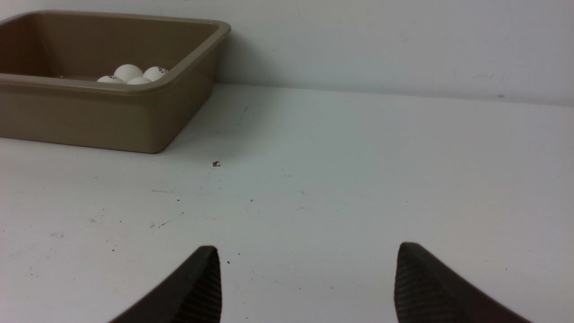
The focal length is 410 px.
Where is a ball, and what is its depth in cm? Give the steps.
Pixel: (128, 71)
Endpoints: (116, 76), (139, 68)
Span in pixels = √((139 - 116)² + (76 - 68)²) = 24 px
Physical span ≈ 3.1 cm
Distance = focal length × physical span / span in pixels = 410 × 3.1 / 24 = 53.0 cm
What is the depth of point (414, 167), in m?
0.428
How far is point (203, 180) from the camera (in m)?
0.408
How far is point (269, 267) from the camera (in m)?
0.314
